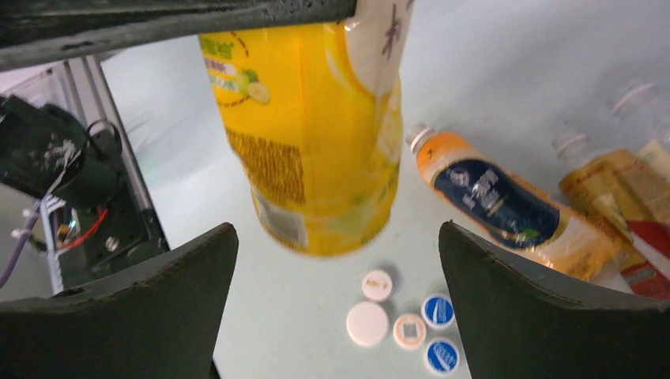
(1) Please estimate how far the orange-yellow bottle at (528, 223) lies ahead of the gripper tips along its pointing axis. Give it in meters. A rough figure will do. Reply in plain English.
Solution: The approach depth from the fingertips to the orange-yellow bottle at (528, 223) is about 0.08 m.
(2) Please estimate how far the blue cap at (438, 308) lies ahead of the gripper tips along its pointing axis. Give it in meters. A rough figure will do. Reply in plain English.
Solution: The approach depth from the fingertips to the blue cap at (438, 308) is about 0.03 m.
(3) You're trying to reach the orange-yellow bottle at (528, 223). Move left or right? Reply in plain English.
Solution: In this image, the orange-yellow bottle at (528, 223) sits on the gripper's right.
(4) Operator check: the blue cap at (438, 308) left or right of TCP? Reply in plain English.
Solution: The lateral correction needed for the blue cap at (438, 308) is to the right.
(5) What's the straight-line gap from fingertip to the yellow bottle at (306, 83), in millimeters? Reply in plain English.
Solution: Straight-line range from the fingertips to the yellow bottle at (306, 83): 91 mm.
